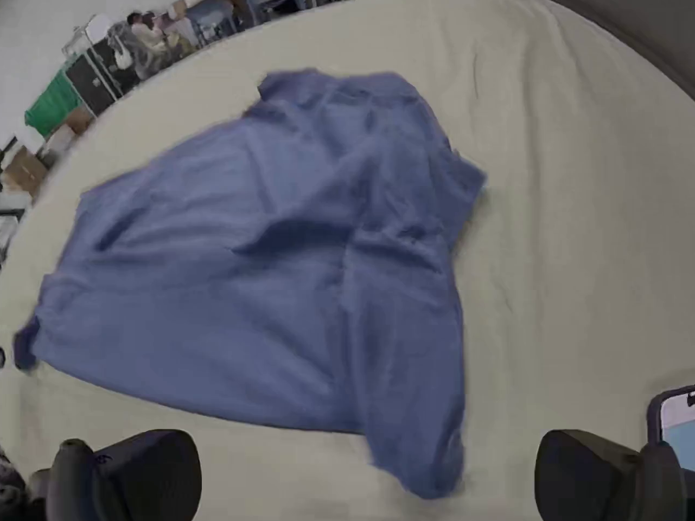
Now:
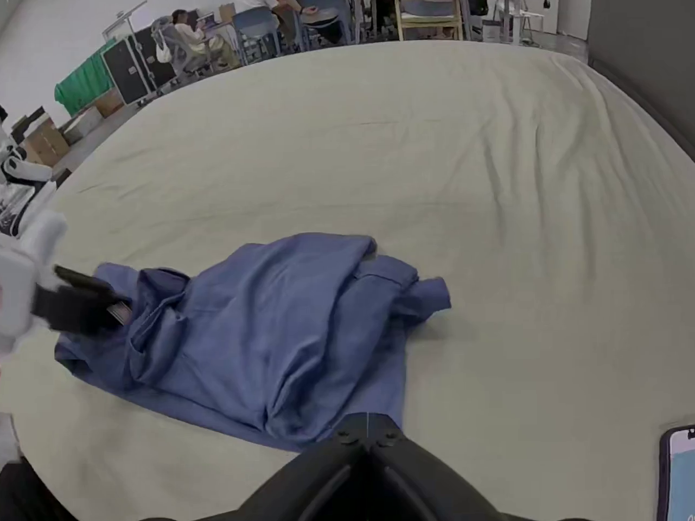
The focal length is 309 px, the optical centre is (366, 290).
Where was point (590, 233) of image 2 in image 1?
[538, 153]
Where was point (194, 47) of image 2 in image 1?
[153, 47]
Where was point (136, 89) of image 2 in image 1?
[104, 100]
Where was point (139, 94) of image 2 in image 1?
[107, 104]
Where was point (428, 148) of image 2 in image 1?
hidden
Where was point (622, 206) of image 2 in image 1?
[580, 122]
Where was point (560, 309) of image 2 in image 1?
[496, 245]
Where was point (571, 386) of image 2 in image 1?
[513, 341]
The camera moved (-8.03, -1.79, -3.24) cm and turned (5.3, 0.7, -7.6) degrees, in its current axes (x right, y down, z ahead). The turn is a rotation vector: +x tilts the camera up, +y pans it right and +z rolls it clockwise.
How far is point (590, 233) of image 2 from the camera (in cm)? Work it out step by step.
Match in image 1: (538, 153)
Lens distortion: too large to triangulate
Depth ≈ 28.5 cm
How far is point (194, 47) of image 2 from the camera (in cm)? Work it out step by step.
Match in image 1: (153, 47)
Lens distortion: too large to triangulate
Depth ≈ 247.6 cm
